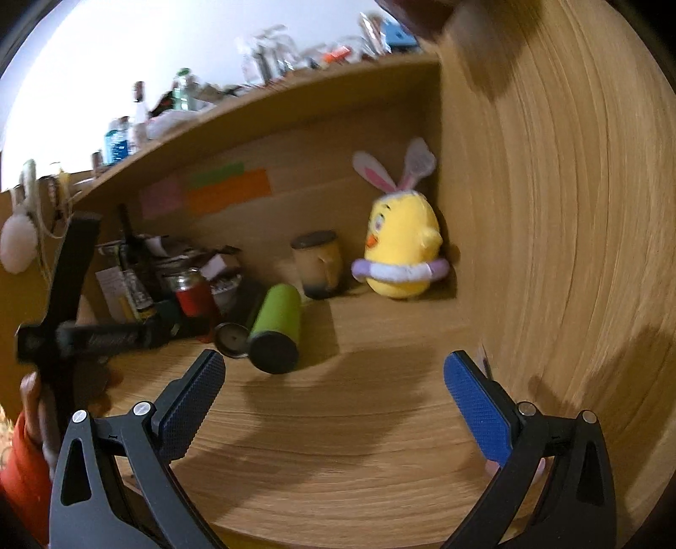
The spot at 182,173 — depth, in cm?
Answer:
51.6 centimetres
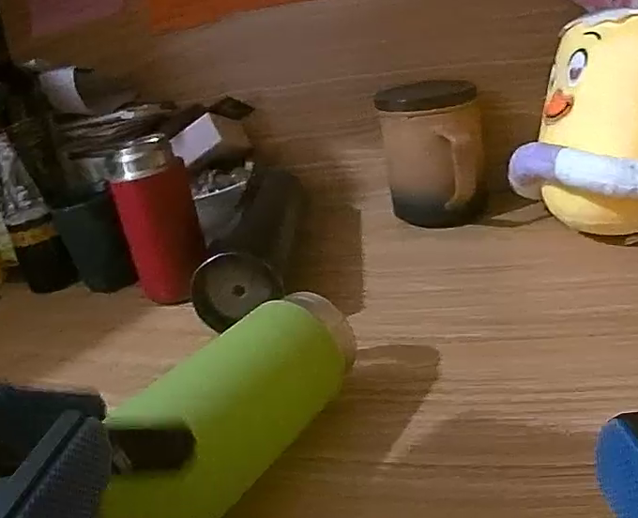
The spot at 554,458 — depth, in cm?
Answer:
23.5 centimetres
